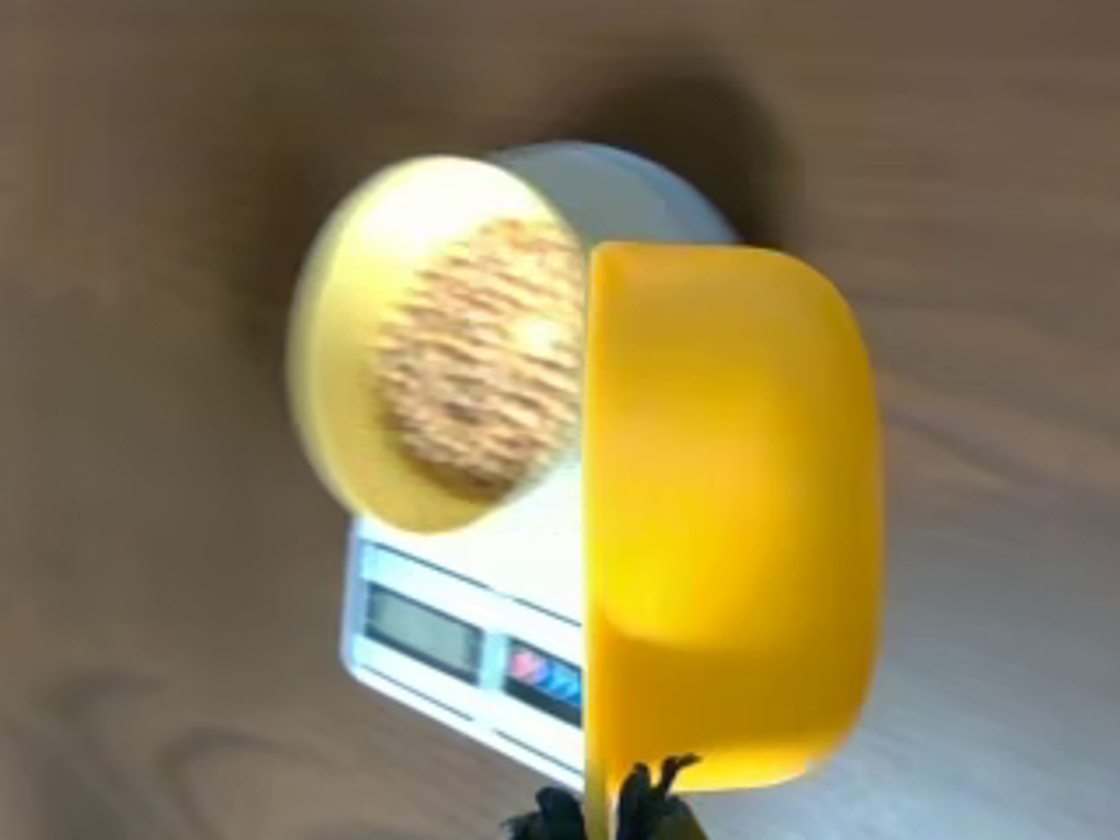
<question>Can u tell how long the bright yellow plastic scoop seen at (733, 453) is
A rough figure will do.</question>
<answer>About 57 mm, I think.</answer>
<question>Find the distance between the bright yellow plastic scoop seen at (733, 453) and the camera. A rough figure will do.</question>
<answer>Somewhere near 114 mm.</answer>
